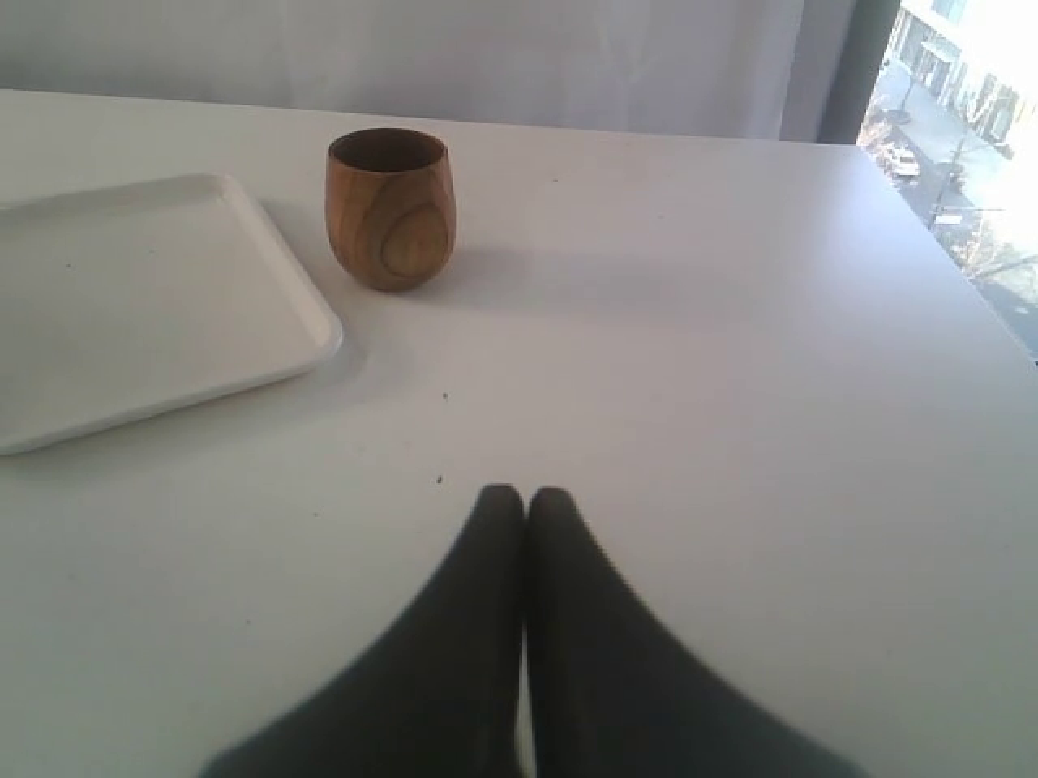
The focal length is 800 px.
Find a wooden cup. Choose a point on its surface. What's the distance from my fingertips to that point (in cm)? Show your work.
Where the fingertips would meet: at (527, 576), depth ≈ 12.0 cm
Wooden cup: at (391, 209), depth ≈ 46.4 cm
Ahead = object depth − fingertip depth = 46.4 − 12.0 = 34.4 cm
Right of the fingertips ≈ -7.4 cm
Down from the fingertips ≈ -11.6 cm
Distance = √(ahead² + right² + down²) = √(34.4² + (-7.4)² + (-11.6)²) = 37.0 cm
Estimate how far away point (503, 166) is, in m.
0.674
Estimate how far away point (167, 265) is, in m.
0.504
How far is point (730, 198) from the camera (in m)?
0.639
